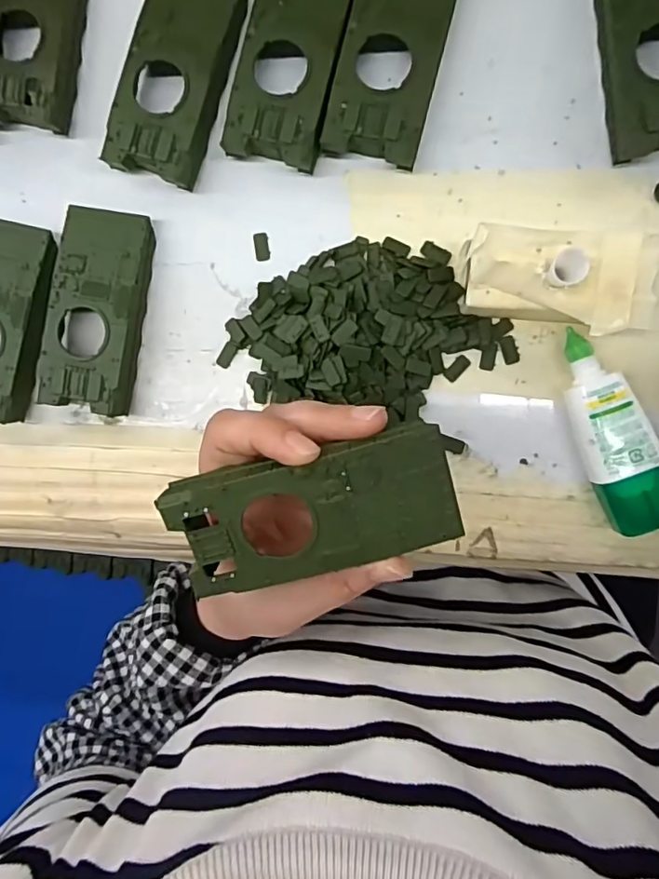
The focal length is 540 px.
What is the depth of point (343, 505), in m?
0.191
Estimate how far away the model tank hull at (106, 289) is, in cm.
28.8
